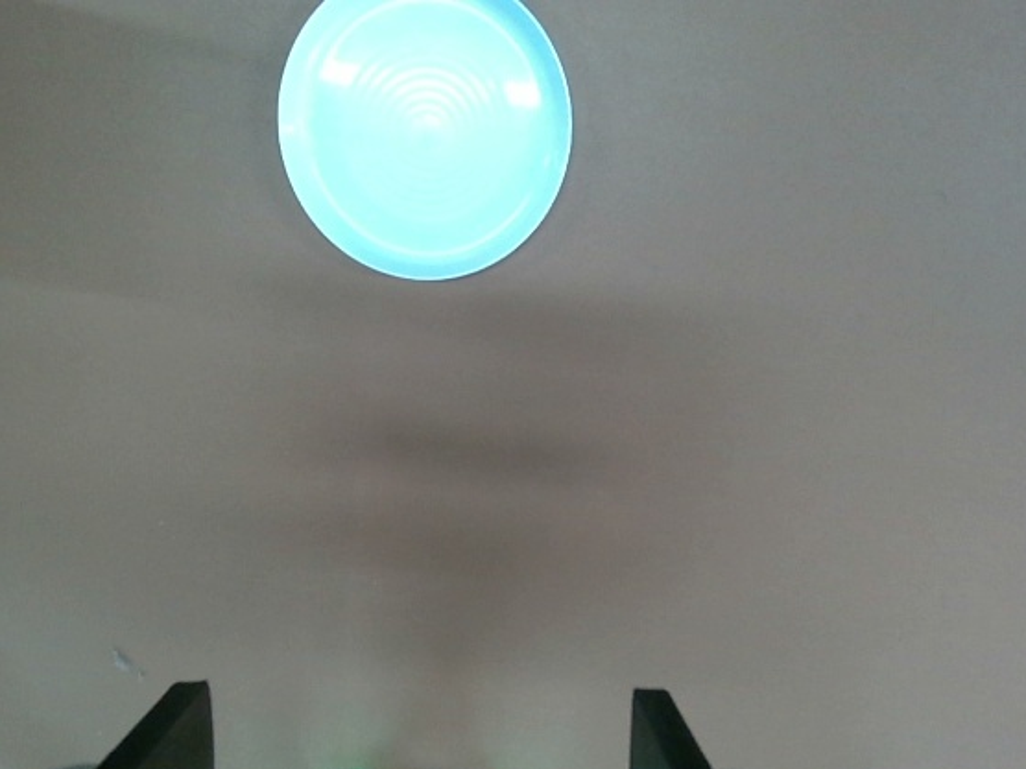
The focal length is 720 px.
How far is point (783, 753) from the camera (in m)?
0.66
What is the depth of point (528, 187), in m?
0.47
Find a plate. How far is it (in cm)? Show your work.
Pixel: (427, 115)
Edge pixels: (279, 140), (571, 140)
Apparent size = 571 - 279 = 292 px
Real size: about 18.5 cm
Depth = focal length * real size / apparent size = 720 * 18.5 / 292 = 45.6 cm
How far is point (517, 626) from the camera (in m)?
0.60
